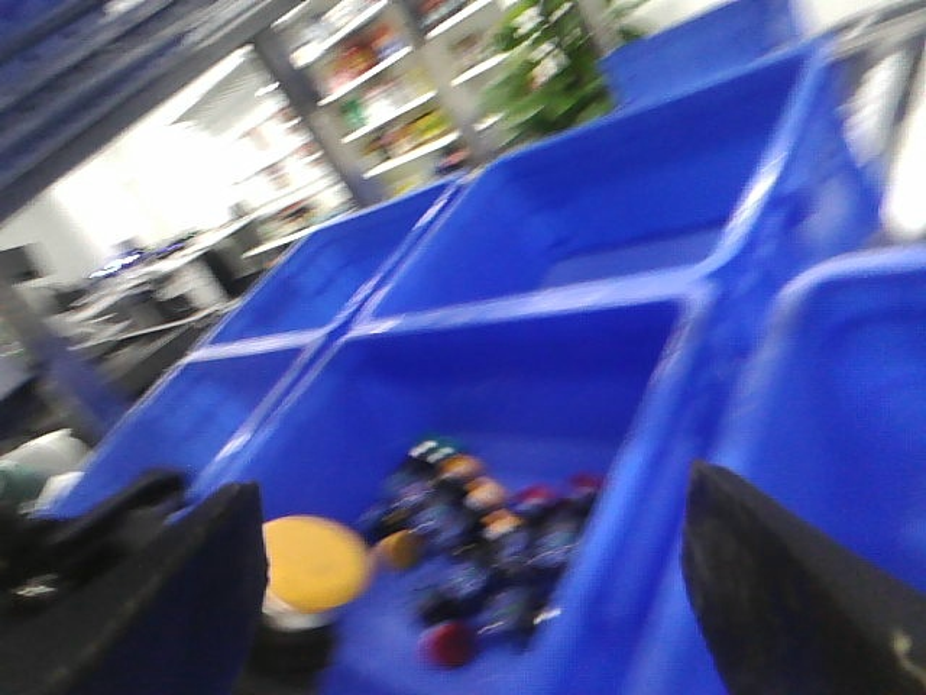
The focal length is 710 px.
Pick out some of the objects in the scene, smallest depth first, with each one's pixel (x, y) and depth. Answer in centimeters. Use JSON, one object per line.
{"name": "blue plastic bin", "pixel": [826, 420], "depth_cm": 36.7}
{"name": "small dark bottle", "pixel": [510, 614], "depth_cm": 50.6}
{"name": "red bottle cap", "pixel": [452, 645], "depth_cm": 53.1}
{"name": "blue plastic bin", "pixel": [601, 381], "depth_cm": 54.9}
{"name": "small dark bottle", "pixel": [463, 588], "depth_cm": 55.5}
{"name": "blue plastic bin", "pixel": [744, 183], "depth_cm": 73.4}
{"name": "blue plastic bin", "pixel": [188, 419], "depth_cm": 103.6}
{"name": "blue plastic bin", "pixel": [326, 277], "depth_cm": 124.5}

